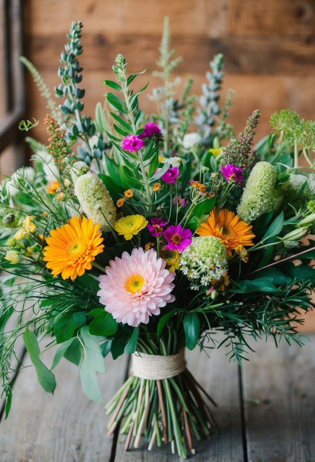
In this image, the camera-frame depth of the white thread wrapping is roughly 100 cm.
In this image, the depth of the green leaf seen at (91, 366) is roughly 88 cm.
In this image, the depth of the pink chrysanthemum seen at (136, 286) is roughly 86 cm.
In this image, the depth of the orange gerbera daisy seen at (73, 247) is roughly 84 cm.
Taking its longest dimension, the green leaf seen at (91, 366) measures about 9 cm.
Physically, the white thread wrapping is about 8 cm in length.
